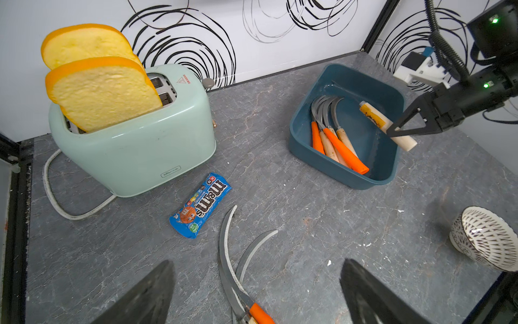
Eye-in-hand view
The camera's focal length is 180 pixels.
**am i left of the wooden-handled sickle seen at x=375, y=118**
yes

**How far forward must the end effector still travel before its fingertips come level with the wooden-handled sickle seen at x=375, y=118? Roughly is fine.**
That'd be 33 cm.

